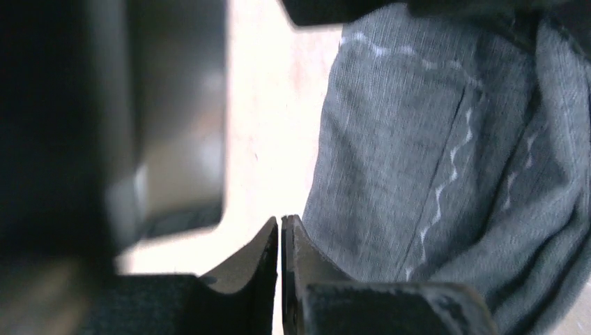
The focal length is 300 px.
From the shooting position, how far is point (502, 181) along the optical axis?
0.448 feet

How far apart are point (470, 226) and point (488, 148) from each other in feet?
0.12

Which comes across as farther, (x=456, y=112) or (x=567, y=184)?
(x=456, y=112)

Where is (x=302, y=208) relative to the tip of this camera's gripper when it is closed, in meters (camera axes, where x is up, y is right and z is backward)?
(0.001, 0.009, -0.041)

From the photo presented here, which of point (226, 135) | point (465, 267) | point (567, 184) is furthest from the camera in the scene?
point (226, 135)

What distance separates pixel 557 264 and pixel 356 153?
0.322 ft

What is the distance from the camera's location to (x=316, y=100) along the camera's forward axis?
17.9cm

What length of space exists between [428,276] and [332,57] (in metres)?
0.13

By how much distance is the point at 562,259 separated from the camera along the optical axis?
12.0 cm

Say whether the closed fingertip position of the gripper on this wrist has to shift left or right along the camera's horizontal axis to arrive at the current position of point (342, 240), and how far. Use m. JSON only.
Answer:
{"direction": "right", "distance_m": 0.032}

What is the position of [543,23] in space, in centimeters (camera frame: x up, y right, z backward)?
(4.4, 7.4, -9.0)

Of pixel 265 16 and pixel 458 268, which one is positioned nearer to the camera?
pixel 458 268

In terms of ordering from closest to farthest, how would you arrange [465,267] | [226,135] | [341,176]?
[465,267] < [341,176] < [226,135]

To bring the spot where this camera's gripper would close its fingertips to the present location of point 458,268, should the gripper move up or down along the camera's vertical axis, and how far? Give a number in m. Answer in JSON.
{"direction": "down", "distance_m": 0.021}

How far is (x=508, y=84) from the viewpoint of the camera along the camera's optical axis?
13.0 centimetres

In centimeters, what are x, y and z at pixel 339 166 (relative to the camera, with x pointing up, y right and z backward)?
(0.2, 2.2, -17.0)

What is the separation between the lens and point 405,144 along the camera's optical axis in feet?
0.49

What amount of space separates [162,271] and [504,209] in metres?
0.24

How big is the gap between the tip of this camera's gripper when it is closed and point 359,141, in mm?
59

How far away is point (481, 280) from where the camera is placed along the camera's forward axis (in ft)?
0.44

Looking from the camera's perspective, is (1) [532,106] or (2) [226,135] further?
(2) [226,135]

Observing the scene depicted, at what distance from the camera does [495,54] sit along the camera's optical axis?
13.0 cm

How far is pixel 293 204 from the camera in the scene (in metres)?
0.19

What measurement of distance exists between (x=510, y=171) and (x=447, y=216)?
1.33 inches

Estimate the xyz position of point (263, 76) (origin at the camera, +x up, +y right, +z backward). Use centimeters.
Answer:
(6.0, -2.4, -19.2)

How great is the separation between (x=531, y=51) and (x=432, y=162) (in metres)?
0.06

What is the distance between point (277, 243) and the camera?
122 mm
